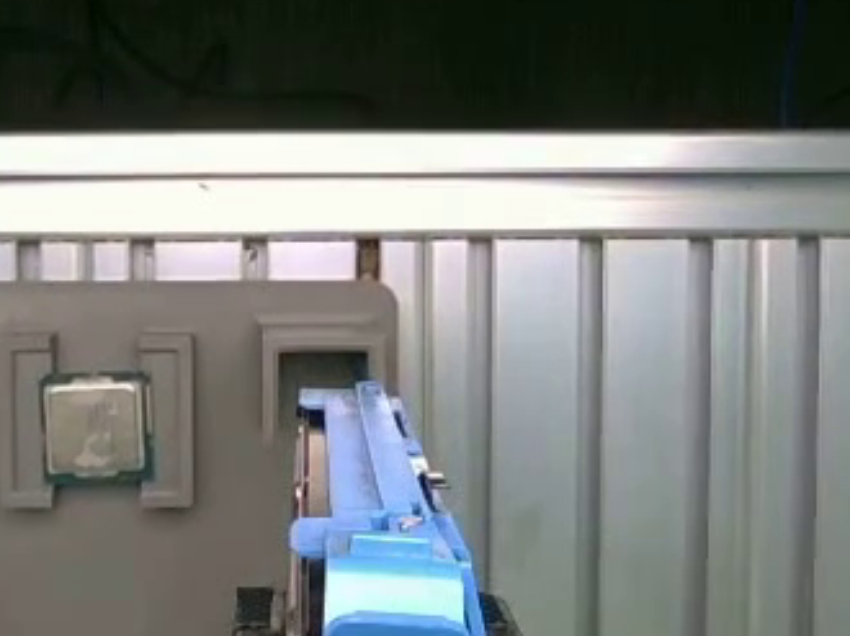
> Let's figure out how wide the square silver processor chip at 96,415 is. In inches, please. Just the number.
1.4
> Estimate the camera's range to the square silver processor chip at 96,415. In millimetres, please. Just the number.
340
